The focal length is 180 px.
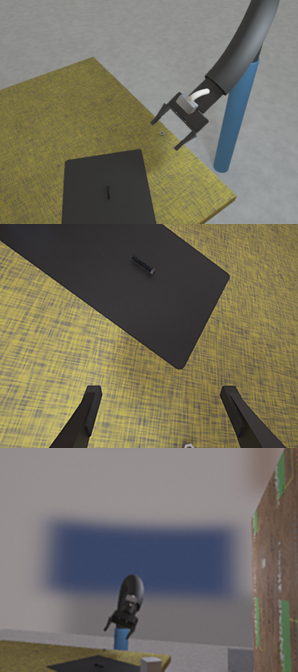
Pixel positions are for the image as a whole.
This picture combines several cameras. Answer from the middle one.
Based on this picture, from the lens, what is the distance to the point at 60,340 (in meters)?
0.20

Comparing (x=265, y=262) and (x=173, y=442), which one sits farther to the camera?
(x=265, y=262)

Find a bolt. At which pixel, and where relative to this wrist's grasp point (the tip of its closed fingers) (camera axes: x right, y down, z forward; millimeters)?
(144, 265), offset (-16, -146, 138)

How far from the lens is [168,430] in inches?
7.74

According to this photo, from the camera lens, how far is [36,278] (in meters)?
0.22

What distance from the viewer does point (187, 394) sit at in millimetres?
219

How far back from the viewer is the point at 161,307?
0.841 ft

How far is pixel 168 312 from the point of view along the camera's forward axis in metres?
0.26

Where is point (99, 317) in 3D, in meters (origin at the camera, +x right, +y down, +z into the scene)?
(-0.062, -0.023, 0.223)

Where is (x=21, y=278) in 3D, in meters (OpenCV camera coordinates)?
(-0.150, -0.067, 0.211)

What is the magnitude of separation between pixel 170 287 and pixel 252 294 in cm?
17.1

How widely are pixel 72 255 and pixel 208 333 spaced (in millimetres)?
220

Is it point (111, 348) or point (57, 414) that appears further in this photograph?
point (111, 348)

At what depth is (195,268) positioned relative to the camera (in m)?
0.31

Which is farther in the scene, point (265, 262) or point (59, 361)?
point (265, 262)

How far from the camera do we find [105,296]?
23.5 centimetres

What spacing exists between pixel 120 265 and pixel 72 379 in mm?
172

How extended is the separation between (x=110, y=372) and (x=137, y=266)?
0.536 feet
